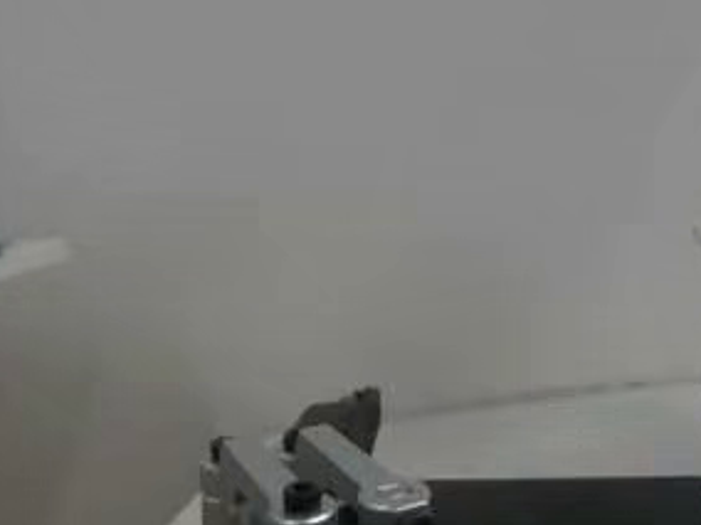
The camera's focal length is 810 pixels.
From where this photo was taken, how far away is the point at (x=373, y=262)? Use inches. Roughly is fine. Just the number. 29
Using depth, how far is the point at (x=373, y=262) from the point at (x=605, y=311)? Use inches. Roughly is fine. Just the number. 8
How far is the point at (x=507, y=452) from me, looking through this camera? Use inches. Roughly is fine. Just the number. 25
If you measured straight from the point at (x=475, y=432) to the point at (x=77, y=316) with a ruler, what would you get? Use inches. Roughly is fine. Just the number. 15
Depth check: which is nearer the camera, the point at (x=605, y=311) or the point at (x=77, y=316)? point at (x=605, y=311)
